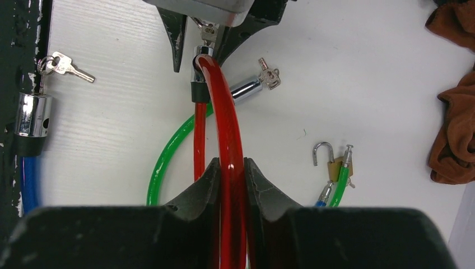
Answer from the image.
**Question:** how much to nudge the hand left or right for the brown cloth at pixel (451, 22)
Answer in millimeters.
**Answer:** 329 millimeters to the right

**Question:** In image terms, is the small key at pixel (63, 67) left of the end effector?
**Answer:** yes

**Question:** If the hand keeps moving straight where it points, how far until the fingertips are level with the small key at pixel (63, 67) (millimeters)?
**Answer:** 121 millimeters

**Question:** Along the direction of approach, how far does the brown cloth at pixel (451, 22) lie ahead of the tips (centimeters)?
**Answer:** 28.4 centimeters

